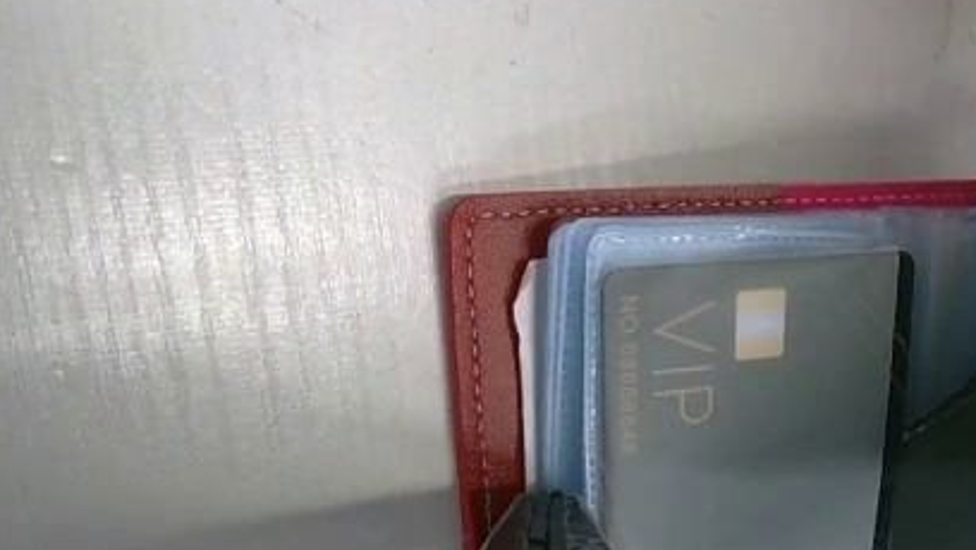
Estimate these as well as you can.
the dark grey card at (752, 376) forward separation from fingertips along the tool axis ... 1.7 centimetres
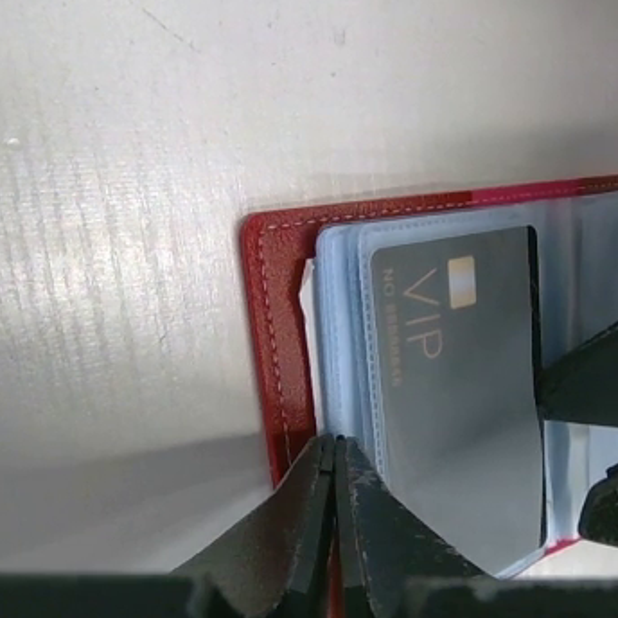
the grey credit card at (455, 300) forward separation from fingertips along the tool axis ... 3.3 centimetres
